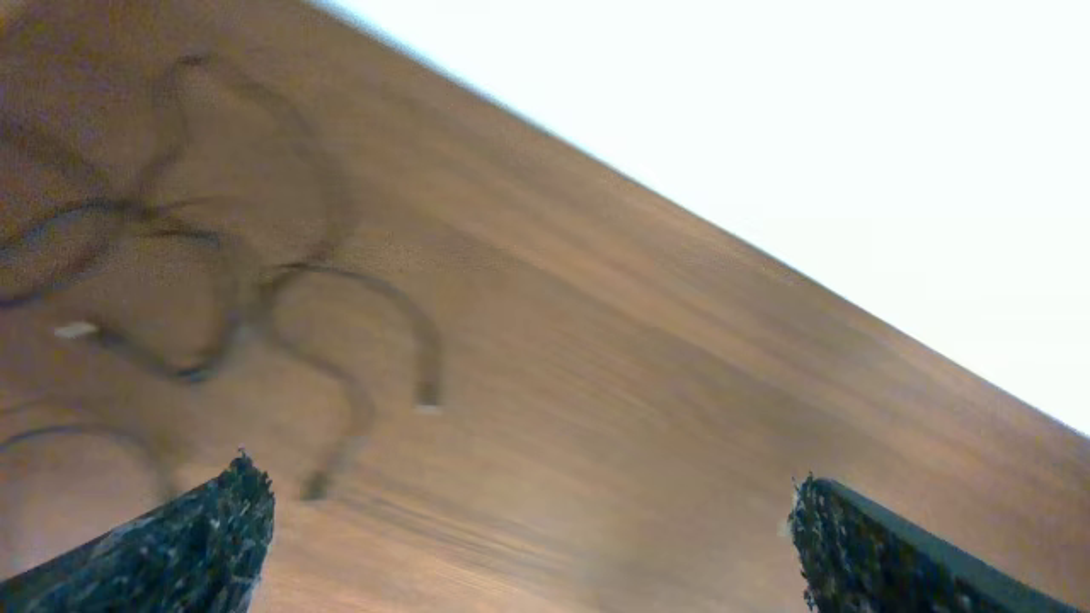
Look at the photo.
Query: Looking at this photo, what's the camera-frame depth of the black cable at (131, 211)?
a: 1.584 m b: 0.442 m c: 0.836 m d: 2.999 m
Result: b: 0.442 m
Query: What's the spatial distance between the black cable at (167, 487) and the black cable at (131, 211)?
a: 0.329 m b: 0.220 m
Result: b: 0.220 m
